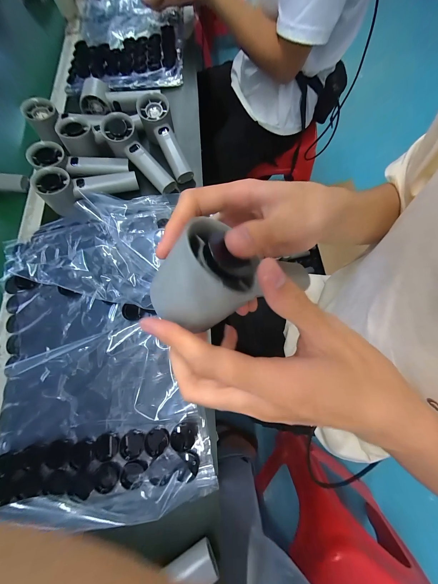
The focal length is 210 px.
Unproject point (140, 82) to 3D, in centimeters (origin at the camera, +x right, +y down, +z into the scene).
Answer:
(-17.3, -46.2, 45.4)

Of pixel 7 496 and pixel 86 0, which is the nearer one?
pixel 7 496

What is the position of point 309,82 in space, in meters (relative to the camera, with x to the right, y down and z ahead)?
(0.241, -0.554, 0.544)

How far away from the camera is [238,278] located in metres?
0.121

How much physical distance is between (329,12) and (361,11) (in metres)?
0.184

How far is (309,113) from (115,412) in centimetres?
87.9

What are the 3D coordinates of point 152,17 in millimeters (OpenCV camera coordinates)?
(-162, -666, 498)

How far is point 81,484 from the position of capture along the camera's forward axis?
0.823ft

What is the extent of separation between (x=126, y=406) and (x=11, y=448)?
156 millimetres

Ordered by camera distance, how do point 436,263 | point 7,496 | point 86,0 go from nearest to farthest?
point 436,263 → point 7,496 → point 86,0

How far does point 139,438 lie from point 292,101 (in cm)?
80.9

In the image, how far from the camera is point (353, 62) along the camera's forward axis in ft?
1.919

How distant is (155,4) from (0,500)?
1019 mm

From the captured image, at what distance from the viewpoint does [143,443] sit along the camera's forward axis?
0.841 feet

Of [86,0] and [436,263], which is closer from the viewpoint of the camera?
[436,263]

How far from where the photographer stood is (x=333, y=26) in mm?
399

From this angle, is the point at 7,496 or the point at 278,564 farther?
the point at 278,564

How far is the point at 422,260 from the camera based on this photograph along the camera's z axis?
0.568 feet

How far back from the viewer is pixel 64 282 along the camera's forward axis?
1.016 ft

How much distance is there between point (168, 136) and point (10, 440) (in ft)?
1.682

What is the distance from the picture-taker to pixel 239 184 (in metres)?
0.145

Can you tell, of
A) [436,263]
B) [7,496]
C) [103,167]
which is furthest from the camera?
[103,167]

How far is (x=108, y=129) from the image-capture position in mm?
357
